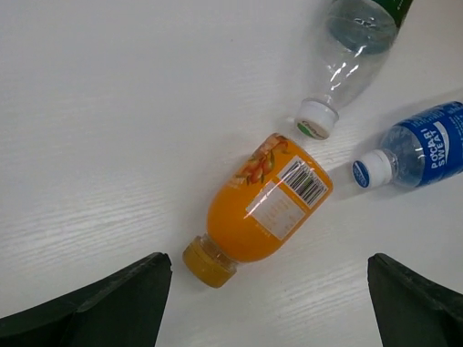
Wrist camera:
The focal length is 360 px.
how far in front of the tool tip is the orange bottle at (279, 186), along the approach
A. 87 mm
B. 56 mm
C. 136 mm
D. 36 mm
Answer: A
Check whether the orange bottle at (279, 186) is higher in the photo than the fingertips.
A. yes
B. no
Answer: A
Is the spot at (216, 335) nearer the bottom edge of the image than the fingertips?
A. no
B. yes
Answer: B
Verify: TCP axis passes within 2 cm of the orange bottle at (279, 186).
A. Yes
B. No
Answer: B
